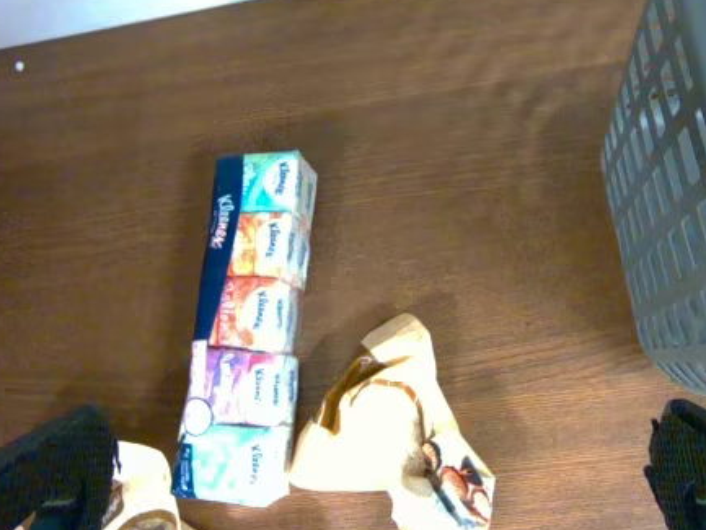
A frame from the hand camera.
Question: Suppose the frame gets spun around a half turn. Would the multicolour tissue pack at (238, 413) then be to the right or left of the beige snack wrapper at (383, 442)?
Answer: right

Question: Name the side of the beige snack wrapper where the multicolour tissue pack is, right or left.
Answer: left

